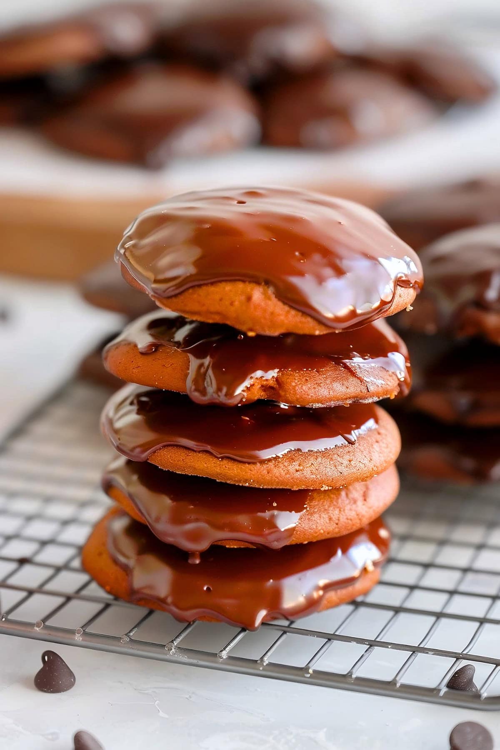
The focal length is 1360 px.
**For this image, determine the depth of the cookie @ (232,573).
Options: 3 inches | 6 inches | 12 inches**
12 inches

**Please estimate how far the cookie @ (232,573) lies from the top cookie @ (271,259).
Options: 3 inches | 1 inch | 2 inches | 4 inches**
3 inches

